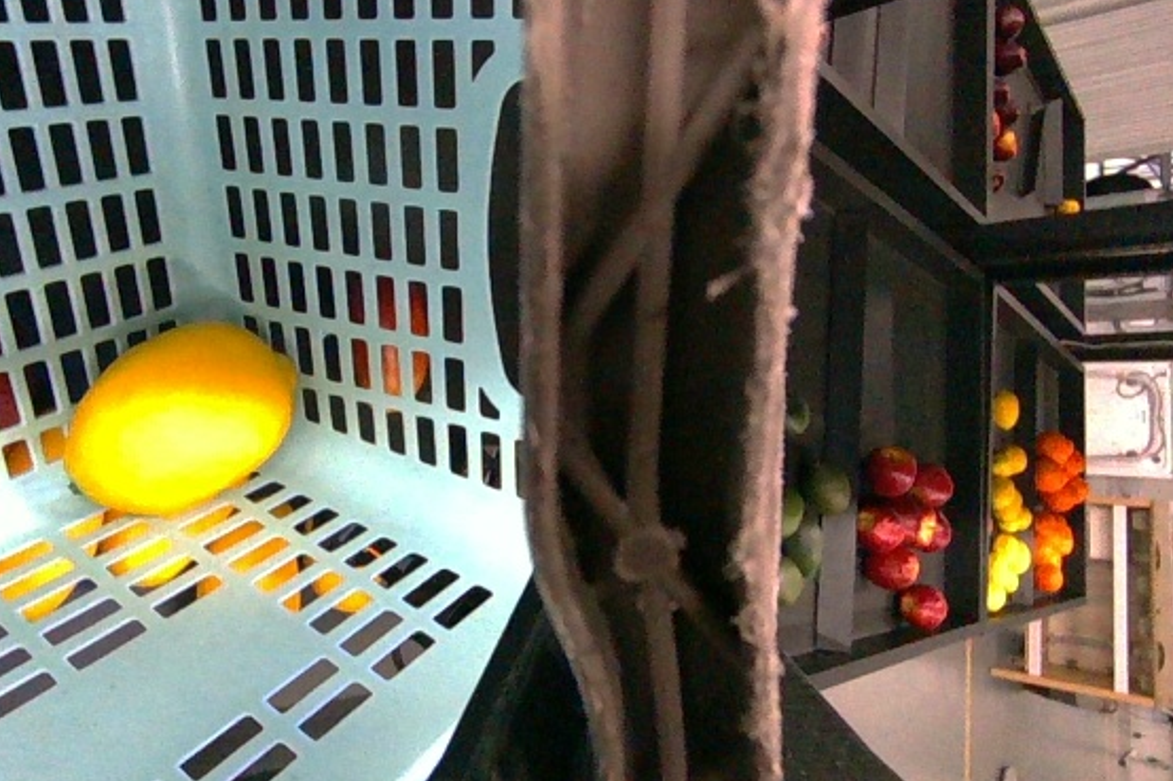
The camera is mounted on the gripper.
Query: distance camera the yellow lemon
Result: 29.1 centimeters
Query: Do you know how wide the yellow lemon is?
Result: 8.1 centimeters
